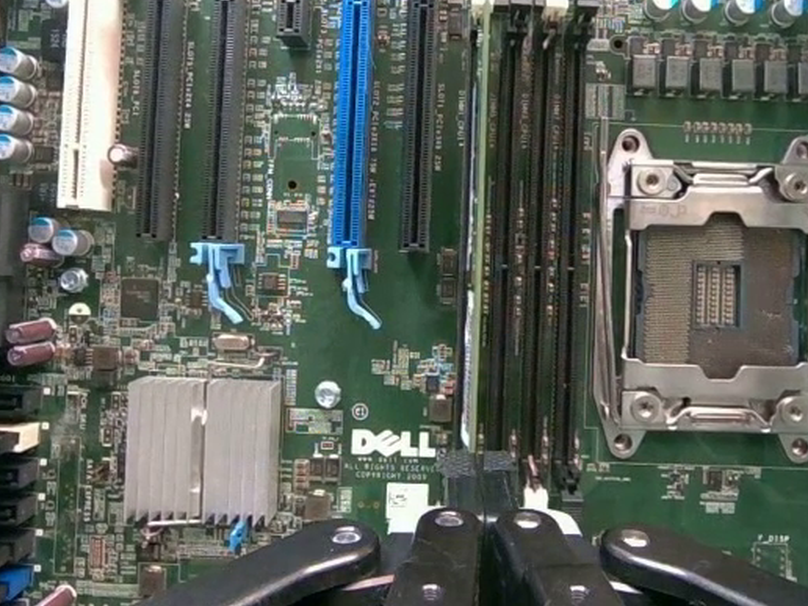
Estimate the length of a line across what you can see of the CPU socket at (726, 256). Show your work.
True size ≈ 8.4 cm
Endpoints: (722, 430), (729, 163)
Size in the image = sqrt((729 - 722)^2 + (430 - 163)^2) = 267 px
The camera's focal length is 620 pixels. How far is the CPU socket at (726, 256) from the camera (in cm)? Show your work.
Distance = focal length * true size / size in the image = 620 * 8.4 / 267 = 19.5 cm
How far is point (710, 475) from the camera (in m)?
0.196
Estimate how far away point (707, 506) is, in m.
0.195
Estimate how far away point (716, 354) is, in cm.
19.4
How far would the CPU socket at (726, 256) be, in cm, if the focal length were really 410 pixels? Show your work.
Distance = focal length * true size / size in the image = 410 * 8.4 / 267 = 12.9 cm
